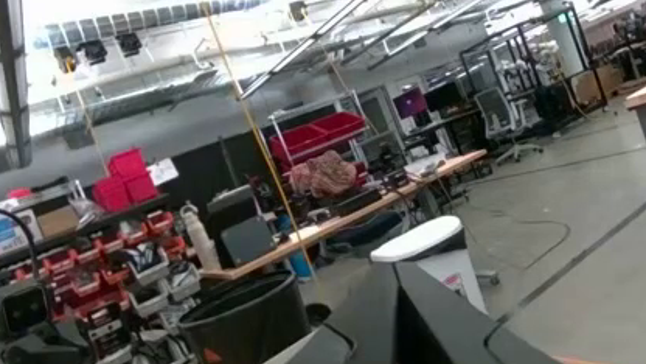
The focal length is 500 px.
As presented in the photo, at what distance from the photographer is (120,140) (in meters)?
4.746

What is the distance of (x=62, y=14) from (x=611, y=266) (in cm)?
392.5

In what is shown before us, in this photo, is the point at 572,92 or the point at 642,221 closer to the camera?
the point at 642,221

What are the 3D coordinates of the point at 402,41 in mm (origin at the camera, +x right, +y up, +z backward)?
(834, 1451, -5182)

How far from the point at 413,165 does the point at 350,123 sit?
1789 millimetres

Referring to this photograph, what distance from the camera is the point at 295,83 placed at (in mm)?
5157

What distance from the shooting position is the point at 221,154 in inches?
191.23

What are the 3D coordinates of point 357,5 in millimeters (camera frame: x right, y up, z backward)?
(350, 1727, -4942)

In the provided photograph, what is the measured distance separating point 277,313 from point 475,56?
523.7cm

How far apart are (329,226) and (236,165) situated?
249.7 cm

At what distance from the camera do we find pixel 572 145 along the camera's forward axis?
5503mm

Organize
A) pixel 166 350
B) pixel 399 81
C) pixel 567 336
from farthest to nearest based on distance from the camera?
1. pixel 399 81
2. pixel 166 350
3. pixel 567 336

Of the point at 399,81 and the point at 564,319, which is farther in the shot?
the point at 399,81

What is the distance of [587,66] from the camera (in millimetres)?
5244

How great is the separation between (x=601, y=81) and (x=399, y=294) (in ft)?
20.114

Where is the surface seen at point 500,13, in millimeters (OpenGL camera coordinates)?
(1917, 1810, -5334)

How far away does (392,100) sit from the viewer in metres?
5.100

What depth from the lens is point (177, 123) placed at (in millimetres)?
4913

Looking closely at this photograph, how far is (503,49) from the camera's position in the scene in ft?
17.757

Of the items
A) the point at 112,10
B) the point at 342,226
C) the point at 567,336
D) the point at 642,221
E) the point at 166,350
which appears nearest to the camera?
the point at 567,336

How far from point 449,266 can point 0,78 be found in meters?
2.941

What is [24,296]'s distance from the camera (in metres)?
0.552

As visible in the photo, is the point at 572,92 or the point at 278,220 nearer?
the point at 278,220
